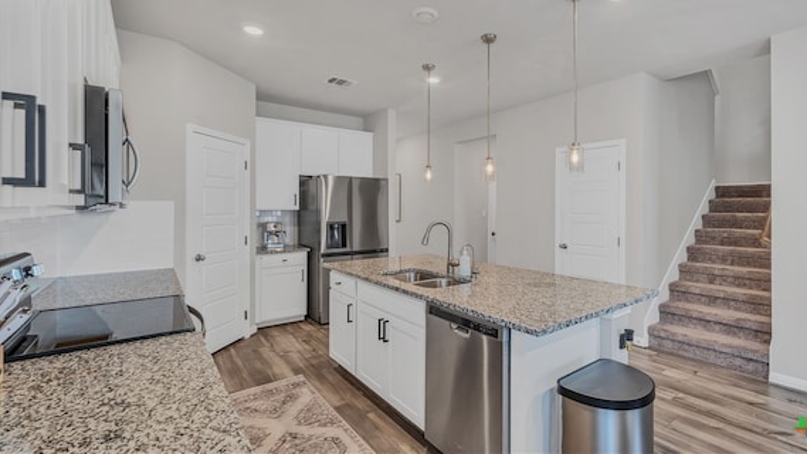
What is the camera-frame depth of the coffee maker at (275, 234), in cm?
477.7
